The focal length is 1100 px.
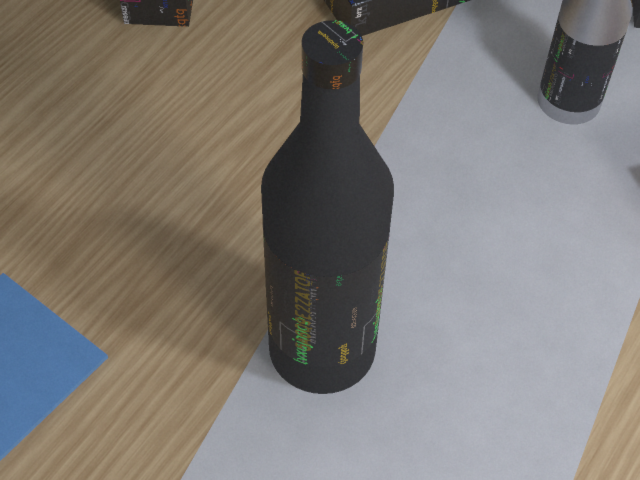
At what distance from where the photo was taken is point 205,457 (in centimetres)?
72.9

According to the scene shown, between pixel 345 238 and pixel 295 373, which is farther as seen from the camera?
pixel 295 373

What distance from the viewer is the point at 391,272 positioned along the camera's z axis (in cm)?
81.4

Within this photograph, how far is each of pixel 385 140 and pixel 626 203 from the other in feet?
0.64

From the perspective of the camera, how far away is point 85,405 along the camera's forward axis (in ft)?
2.46

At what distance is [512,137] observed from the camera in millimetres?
889

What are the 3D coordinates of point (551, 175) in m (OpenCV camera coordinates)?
(0.183, -0.051, 0.868)

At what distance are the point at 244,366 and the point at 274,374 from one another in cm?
2.2

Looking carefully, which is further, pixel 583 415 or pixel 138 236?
pixel 138 236

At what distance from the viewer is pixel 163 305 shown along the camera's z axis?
795mm

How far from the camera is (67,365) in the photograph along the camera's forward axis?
76.1 centimetres

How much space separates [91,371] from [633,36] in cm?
54.5

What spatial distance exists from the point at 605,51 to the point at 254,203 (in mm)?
291

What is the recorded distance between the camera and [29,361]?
0.76 metres

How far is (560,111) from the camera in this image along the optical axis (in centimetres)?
89.0

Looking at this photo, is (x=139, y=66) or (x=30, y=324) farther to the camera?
(x=139, y=66)

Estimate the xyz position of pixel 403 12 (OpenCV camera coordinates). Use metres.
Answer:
(0.072, -0.197, 0.951)

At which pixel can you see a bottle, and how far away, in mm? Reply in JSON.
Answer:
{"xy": [326, 224], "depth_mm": 597}
